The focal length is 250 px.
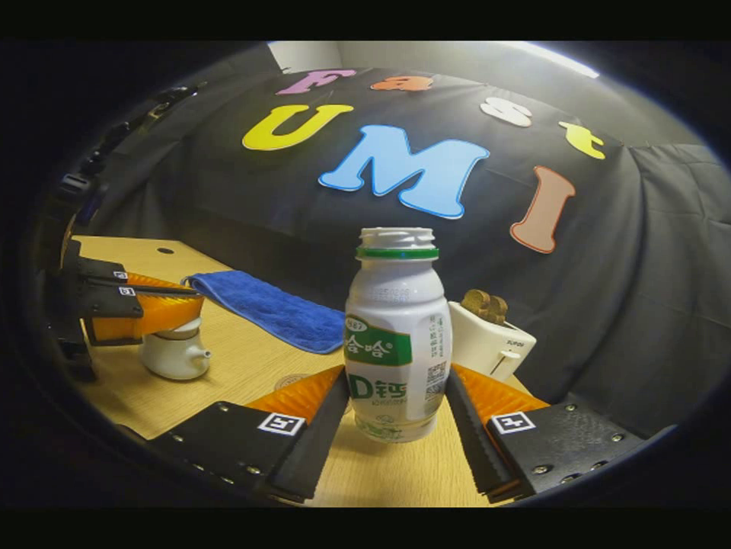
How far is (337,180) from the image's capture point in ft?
1.94

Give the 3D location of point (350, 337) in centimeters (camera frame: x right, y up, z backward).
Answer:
(-0.7, -3.3, -11.6)

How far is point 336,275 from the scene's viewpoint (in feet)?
2.06

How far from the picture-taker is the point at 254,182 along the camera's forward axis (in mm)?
659

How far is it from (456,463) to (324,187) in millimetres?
666

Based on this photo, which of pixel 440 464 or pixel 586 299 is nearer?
pixel 440 464

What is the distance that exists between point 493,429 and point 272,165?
79.8 cm

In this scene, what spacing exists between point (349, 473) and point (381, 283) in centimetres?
17.1

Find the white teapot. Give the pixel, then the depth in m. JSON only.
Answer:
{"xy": [177, 358], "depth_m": 0.158}

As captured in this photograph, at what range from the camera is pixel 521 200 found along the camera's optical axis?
51.1cm

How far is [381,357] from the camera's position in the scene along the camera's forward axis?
0.349 ft

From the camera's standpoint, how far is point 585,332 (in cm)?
47.7

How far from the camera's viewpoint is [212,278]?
0.43 meters

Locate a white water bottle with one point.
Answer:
(396, 335)

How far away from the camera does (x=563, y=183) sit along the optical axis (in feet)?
1.59

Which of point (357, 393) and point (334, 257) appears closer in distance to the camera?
point (357, 393)

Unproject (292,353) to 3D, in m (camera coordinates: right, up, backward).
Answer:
(-0.103, -0.123, -0.325)

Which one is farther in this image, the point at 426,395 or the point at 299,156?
the point at 299,156

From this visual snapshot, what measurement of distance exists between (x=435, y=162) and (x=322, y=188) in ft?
0.95
